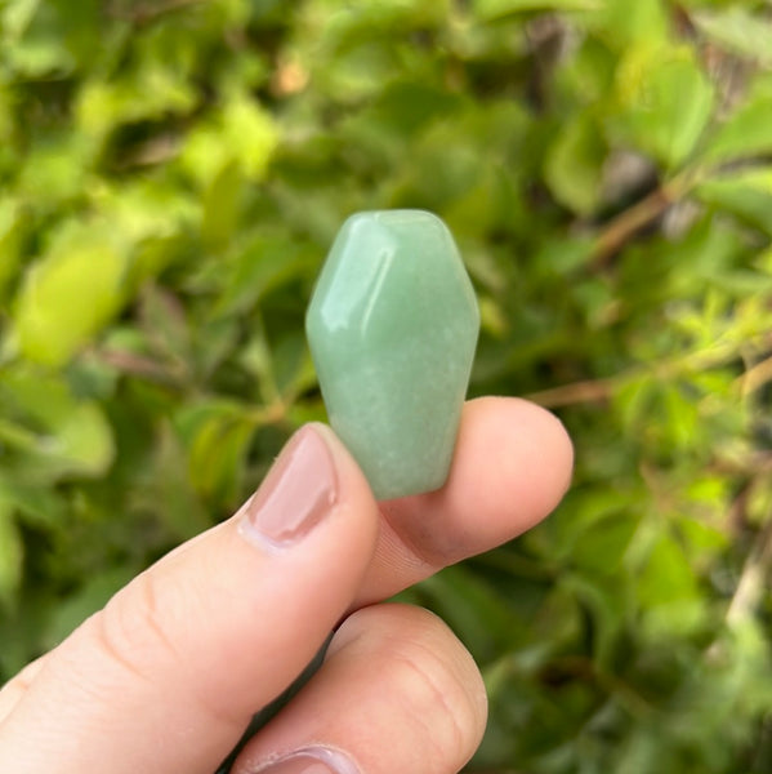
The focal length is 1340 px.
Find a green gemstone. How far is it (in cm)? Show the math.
Location: (396, 345)
Edges: (388, 210), (401, 494)
Span in the image = √((401 − 388)² + (494 − 210)²) = 284 px
True span ≈ 3.0 cm
Distance from the camera = focal length × true span / span in the image = 1340 × 3.0 / 284 = 14.2 cm
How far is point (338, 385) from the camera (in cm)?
14.3
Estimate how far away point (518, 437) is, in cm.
15.8
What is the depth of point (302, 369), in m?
0.197
